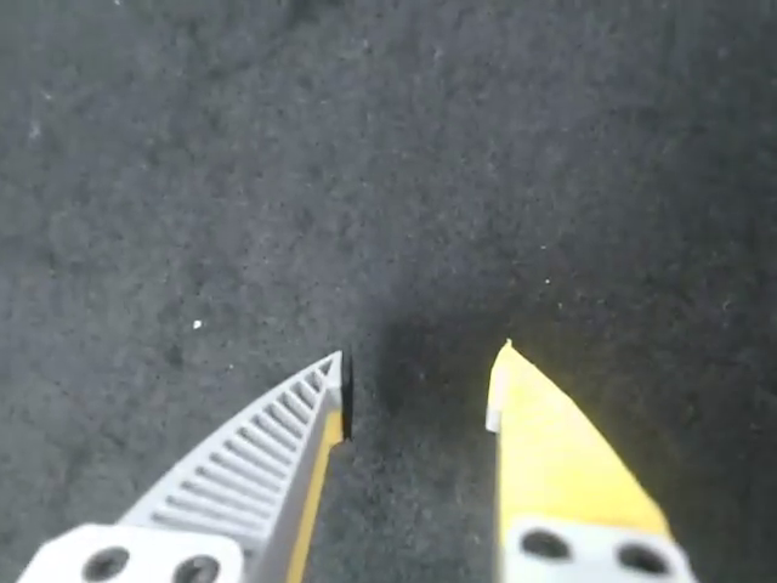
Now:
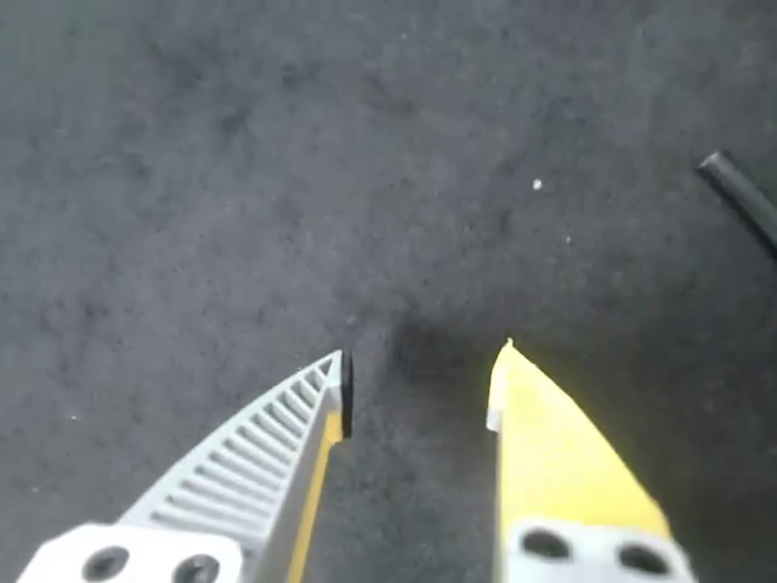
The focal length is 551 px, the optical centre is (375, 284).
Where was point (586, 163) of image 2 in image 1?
[233, 301]
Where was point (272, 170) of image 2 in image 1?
out of view
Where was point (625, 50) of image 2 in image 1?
[241, 208]
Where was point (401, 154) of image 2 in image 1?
[82, 312]
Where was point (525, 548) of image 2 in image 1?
on the gripper
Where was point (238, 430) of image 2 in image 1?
on the gripper
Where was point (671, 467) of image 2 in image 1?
[356, 545]
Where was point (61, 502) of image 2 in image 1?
out of view
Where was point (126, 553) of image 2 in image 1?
on the gripper
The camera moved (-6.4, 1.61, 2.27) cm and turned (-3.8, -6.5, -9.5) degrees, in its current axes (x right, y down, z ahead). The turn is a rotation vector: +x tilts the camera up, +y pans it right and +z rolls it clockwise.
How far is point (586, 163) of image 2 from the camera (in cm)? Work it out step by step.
Match in image 1: (233, 301)
Lens distortion: small
With the camera's turn undone = (233, 301) rotated by (3.8, 6.5, 9.5) degrees = (300, 247)
Shift in x = 300 - 586 = -286 px
Pixels from centre = 300 - 375 = -75 px
Depth = (focal length · move right - pixels from centre · move ahead) / shift = (551 · (-6.4) - (-75) · 2.27) / (-286) = (-3526.4 - (-170.25)) / (-286) = -3356.15 / (-286) = 11.7 cm
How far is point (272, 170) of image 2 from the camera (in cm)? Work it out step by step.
Match in image 1: out of view, so can't triangulate
Depth ≈ 13.5 cm
